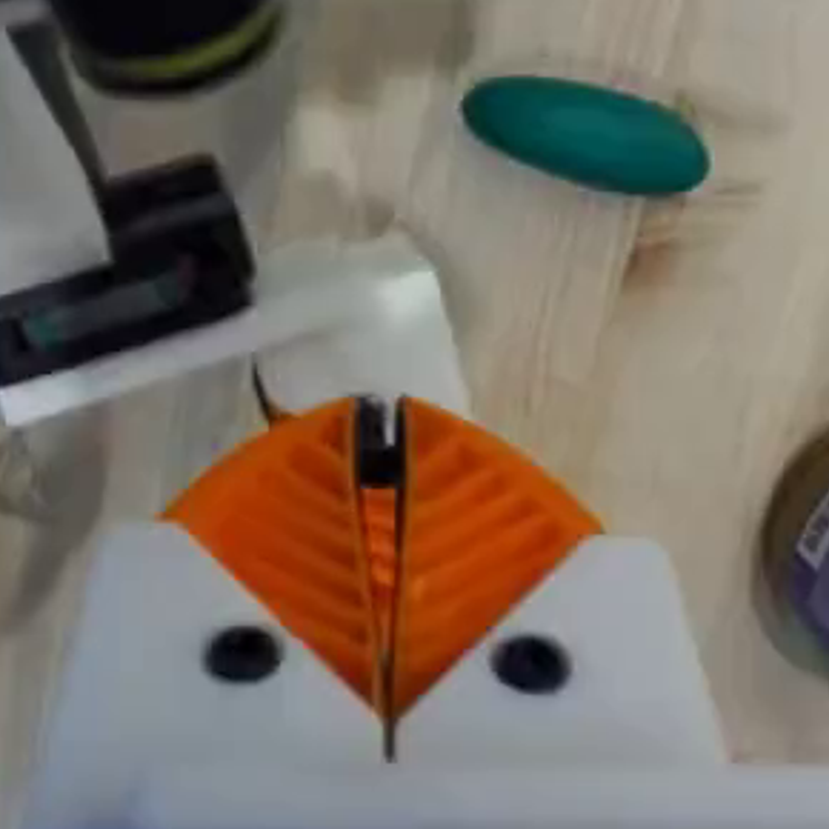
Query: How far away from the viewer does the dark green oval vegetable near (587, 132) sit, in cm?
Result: 35.4
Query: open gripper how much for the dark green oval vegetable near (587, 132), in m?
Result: 0.032
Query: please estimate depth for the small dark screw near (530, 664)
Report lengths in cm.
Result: 12.7
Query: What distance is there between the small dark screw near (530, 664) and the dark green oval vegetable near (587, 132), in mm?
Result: 263
